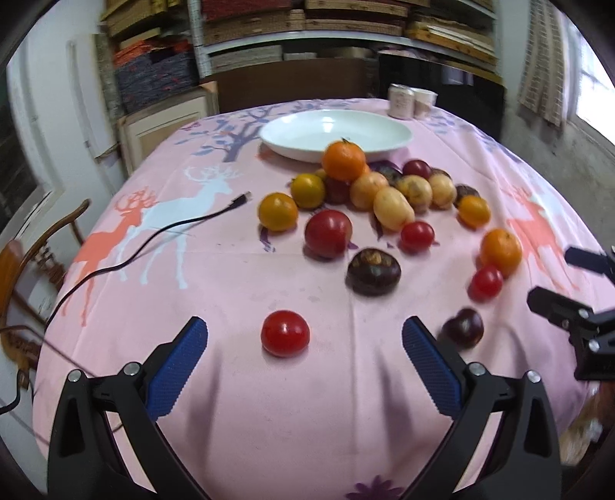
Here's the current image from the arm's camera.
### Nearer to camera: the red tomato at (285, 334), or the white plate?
the red tomato

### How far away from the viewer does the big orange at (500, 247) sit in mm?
154 millimeters

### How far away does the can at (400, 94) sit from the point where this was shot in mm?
452 millimeters

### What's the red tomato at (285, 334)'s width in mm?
30 millimeters

